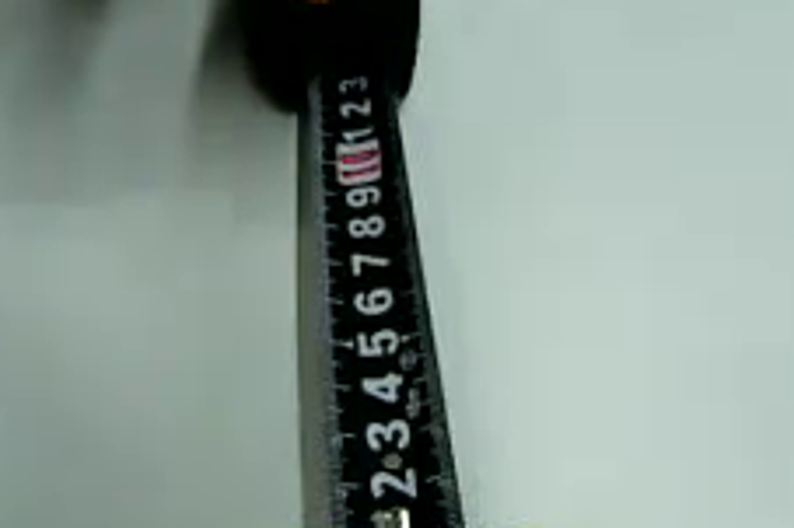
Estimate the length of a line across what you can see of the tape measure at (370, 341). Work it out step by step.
Physical size ≈ 2.4 cm
Opposite edges: (307, 352), (431, 331)
Size in pixels = √((431 - 307)² + (352 - 331)²) = 126 px
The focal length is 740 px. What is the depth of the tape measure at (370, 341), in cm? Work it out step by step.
Distance from the camera = focal length · physical size / size in pixels = 740 · 2.4 / 126 = 14.1 cm
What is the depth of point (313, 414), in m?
0.152
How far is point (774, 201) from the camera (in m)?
0.186
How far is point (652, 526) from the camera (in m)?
0.134
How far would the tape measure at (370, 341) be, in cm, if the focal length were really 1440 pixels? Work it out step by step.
Distance from the camera = focal length · physical size / size in pixels = 1440 · 2.4 / 126 = 27.4 cm
